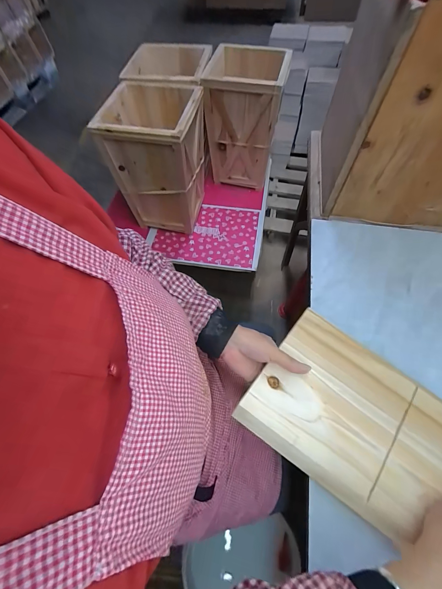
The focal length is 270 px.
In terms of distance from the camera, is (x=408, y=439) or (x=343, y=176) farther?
(x=343, y=176)

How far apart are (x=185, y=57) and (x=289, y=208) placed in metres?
0.877

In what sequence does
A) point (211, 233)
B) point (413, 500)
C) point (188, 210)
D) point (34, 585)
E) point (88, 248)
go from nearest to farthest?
point (34, 585), point (88, 248), point (413, 500), point (188, 210), point (211, 233)

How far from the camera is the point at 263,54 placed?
84.7cm

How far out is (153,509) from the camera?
0.191 m

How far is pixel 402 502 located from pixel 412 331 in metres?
0.287

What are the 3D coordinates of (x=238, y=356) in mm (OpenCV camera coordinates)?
(27, 95, 406)

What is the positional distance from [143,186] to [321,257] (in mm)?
581

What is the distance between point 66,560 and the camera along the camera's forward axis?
0.451 feet

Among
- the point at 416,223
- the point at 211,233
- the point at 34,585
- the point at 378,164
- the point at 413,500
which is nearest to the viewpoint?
the point at 34,585

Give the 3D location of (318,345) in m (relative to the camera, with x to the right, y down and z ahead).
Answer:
(0.166, 0.087, 0.450)

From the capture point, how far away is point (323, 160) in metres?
0.698

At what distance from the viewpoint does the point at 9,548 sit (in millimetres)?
125

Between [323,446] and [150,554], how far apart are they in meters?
0.275

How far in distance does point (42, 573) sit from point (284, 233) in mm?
1456

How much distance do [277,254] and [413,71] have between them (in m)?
1.075

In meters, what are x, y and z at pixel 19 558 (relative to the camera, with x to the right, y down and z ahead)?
(-0.095, 0.125, 0.126)

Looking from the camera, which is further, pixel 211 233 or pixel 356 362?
pixel 211 233

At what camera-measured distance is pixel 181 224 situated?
3.100ft

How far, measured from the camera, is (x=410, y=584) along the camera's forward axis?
0.256 metres

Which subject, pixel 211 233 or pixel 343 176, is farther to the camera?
pixel 211 233

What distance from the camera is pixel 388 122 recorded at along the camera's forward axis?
0.442 m

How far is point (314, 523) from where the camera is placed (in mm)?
363
